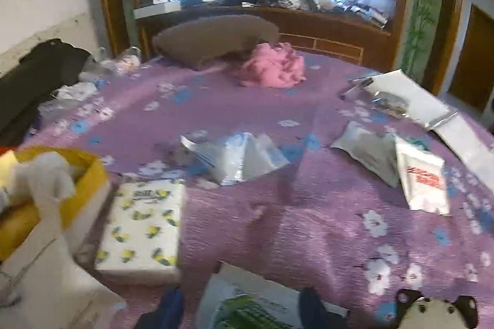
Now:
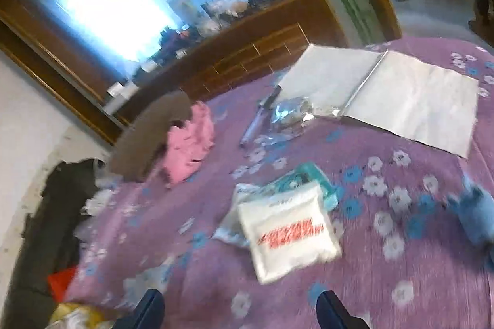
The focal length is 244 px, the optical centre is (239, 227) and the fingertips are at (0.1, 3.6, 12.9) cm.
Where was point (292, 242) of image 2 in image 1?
[429, 186]
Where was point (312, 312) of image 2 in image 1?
[441, 249]
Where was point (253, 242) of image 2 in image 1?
[403, 168]
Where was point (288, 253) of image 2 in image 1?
[425, 193]
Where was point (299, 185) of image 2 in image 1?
[426, 150]
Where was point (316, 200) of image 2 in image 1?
[440, 168]
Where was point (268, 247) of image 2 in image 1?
[415, 178]
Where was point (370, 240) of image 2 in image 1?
[462, 216]
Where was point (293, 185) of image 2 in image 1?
[420, 148]
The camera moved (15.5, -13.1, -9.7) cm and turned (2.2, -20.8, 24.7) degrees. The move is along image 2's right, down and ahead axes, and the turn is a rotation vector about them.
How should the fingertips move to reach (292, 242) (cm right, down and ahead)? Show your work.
Same point in image 1: (429, 186)
Lens distortion: too large to triangulate
Estimated depth ≈ 20.7 cm
Right of the camera = (x − centre x) × depth / focal length = (292 − 239) × 20.7 / 244 = 4.5 cm
Down from the camera = (y − centre y) × depth / focal length = (242 − 227) × 20.7 / 244 = 1.3 cm
From the fingertips = (right, down, depth) − fingertips = (4.5, 1.3, 20.7) − (0.1, 3.6, 12.9) = (4.4, -2.3, 7.8) cm
Would closing now pinch that exact spot? no
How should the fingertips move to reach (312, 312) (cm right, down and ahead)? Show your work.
Same point in image 1: (441, 249)
Lens distortion: too large to triangulate
Estimated depth ≈ 18.3 cm
Right of the camera ≈ 5.9 cm
Down from the camera ≈ 6.9 cm
From the fingertips = (right, down, depth) − fingertips = (5.9, 6.9, 18.3) − (0.1, 3.6, 12.9) = (5.8, 3.3, 5.4) cm
Would closing now pinch that exact spot? no
